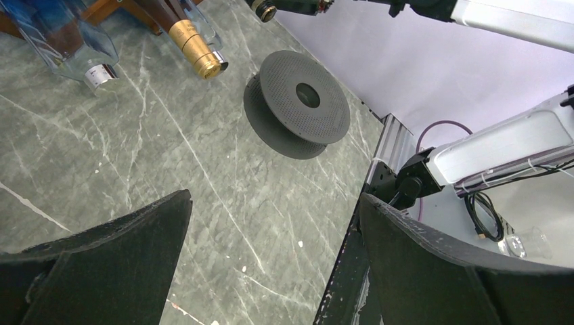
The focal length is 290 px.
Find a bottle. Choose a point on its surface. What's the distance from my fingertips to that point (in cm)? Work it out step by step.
Where the fingertips would meet: pixel (274, 198), depth: about 14.9 cm
Bottle: pixel (72, 44), depth: about 31.9 cm
Ahead = object depth - fingertip depth = 31.9 - 14.9 = 17.0 cm
Right of the fingertips: about -23.0 cm
Down from the fingertips: about -15.0 cm
Total distance = sqrt(ahead^2 + right^2 + down^2) = sqrt(17.0^2 + (-23.0)^2 + (-15.0)^2) = 32.3 cm
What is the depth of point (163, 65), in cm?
47.1
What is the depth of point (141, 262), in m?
0.10
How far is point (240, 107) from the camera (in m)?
0.52
